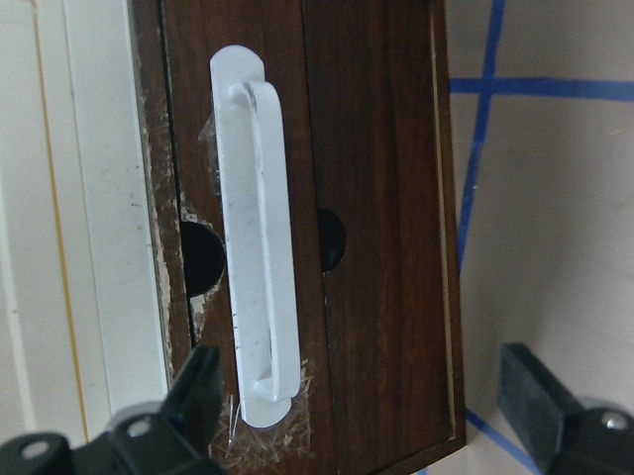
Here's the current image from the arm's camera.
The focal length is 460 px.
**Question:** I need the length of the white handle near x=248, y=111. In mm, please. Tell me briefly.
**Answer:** From one end to the other, the white handle near x=248, y=111 is roughly 201 millimeters.

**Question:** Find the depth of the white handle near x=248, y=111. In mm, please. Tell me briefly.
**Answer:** In camera coordinates, the white handle near x=248, y=111 has a depth of 234 millimeters.

